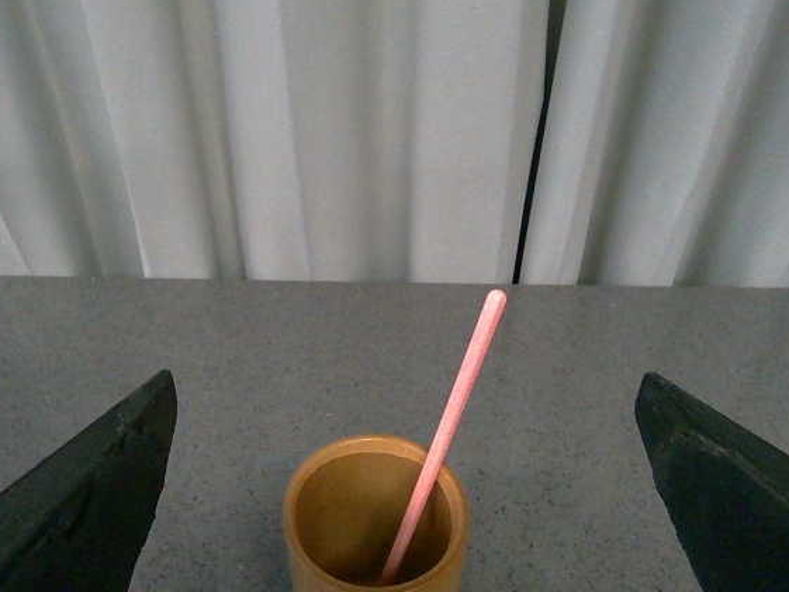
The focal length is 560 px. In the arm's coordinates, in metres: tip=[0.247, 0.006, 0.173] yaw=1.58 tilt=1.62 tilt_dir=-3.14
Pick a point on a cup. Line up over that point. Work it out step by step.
Cup: at (350, 492)
Going straight down, the gripper lands: below the picture
Error right in the picture ~ -0.012 m
Error up in the picture ~ 0.126 m
Picture right, in the arm's axes = (cos(yaw), sin(yaw)) = (cos(1.58), sin(1.58)) = (-0.009, 1.000)
Picture up, in the arm's axes = (-sin(yaw), cos(yaw)) = (-1.000, -0.009)
Move = error right * picture right + error up * picture up = -0.012 * (-0.009, 1.000) + 0.126 * (-1.000, -0.009) = (-0.126, -0.013) m
New position = tip + move = (0.247, 0.006) + (-0.126, -0.013) = (0.121, -0.007) m
Distance to move = sqrt((-0.126)**2 + (-0.013)**2) = 0.127 m
Lined up before the move (within 0.02 m)? 0.127 >= 0.02, so no
